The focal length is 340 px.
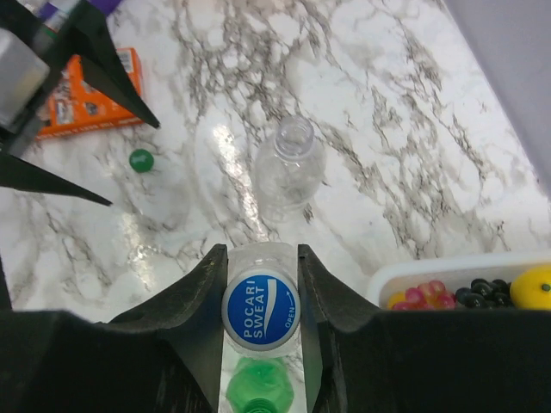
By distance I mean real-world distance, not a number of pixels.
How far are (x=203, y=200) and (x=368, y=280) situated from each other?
0.236 metres

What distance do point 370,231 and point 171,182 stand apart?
0.268 metres

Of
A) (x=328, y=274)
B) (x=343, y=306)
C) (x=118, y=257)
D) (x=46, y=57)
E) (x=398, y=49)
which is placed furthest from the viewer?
(x=398, y=49)

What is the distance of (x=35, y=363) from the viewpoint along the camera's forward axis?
0.119ft

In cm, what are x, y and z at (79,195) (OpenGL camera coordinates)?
(-16.4, 1.0, -27.8)

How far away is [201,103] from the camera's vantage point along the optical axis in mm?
467

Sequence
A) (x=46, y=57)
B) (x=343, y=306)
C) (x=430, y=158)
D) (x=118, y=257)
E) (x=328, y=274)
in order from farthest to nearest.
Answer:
(x=430, y=158) → (x=118, y=257) → (x=46, y=57) → (x=328, y=274) → (x=343, y=306)

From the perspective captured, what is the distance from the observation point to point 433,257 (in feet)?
1.440

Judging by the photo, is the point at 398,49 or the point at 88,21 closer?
the point at 88,21

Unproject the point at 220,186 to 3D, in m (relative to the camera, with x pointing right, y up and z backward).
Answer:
(-0.075, 0.029, -0.445)

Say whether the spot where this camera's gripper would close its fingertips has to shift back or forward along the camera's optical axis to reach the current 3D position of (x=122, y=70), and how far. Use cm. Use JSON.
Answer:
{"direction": "forward", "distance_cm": 12.5}

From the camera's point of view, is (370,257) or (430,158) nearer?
(370,257)

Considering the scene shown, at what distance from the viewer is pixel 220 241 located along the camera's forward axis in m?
0.431

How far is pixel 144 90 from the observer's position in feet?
1.534

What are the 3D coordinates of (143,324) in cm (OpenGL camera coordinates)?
(-2.8, -2.4, -6.9)

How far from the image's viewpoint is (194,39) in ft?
1.597

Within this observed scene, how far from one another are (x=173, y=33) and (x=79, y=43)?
28.7 centimetres

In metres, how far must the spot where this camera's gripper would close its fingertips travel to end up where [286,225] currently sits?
0.290

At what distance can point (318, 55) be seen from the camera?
1.610ft

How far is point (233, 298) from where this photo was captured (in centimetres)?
12.0

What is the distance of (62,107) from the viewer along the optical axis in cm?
43.1

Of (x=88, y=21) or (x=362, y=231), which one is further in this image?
(x=362, y=231)

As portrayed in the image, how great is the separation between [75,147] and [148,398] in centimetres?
47.1

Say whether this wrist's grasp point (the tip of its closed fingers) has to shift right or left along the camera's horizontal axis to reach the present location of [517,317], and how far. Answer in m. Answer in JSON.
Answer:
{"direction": "right", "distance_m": 0.030}

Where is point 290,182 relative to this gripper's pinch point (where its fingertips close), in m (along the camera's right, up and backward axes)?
(0.017, 0.041, -0.134)

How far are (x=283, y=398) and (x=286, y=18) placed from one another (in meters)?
0.494
